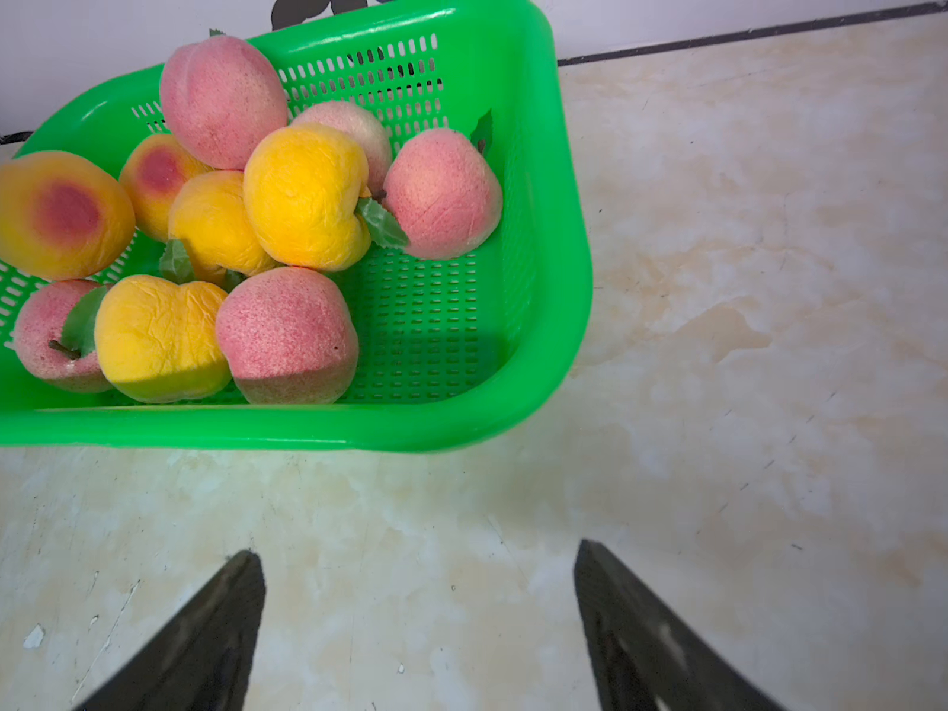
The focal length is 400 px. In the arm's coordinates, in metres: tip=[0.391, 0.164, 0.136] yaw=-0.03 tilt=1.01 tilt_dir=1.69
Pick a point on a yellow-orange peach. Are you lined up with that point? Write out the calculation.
Yellow-orange peach: at (54, 213)
Going straight down, the gripper lands at: (477, 585)
Offset right in the picture: about -0.221 m
Offset up in the picture: about 0.173 m
Picture right, in the arm's axes = (cos(yaw), sin(yaw)) = (cos(-0.03), sin(-0.03)) = (1.000, -0.030)
Picture up, in the arm's axes = (-sin(yaw), cos(yaw)) = (0.030, 1.000)
Move = offset right * picture right + offset up * picture up = -0.221 * (1.000, -0.030) + 0.173 * (0.030, 1.000) = (-0.216, 0.180) m
Target = tip + move = (0.391, 0.164) + (-0.216, 0.180) = (0.175, 0.344) m
Length of the move = sqrt((-0.216)^2 + 0.180^2) = 0.281 m
Lined up (within 0.02 m)? 0.281 >= 0.02, so no
